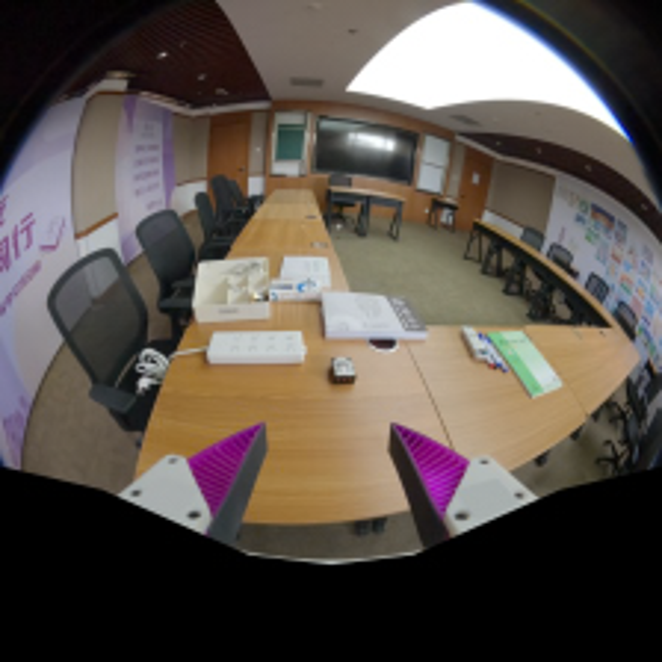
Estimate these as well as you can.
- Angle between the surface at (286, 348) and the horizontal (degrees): 5 degrees
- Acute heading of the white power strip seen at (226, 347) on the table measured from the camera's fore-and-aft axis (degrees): 79 degrees
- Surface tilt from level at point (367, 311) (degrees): 1 degree
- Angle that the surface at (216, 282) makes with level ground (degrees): 50 degrees
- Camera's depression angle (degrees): 37 degrees
